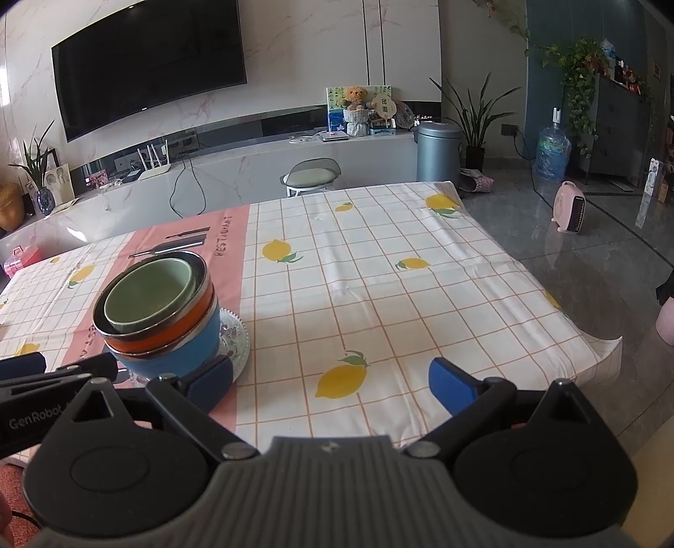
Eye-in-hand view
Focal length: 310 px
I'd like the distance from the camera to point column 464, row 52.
4.9 feet
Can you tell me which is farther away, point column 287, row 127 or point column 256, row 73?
point column 287, row 127
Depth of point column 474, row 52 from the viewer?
4.9 feet
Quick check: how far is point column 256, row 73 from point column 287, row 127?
1.3 feet
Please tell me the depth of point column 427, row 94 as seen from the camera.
5.4 feet
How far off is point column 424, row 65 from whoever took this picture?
5.1 feet
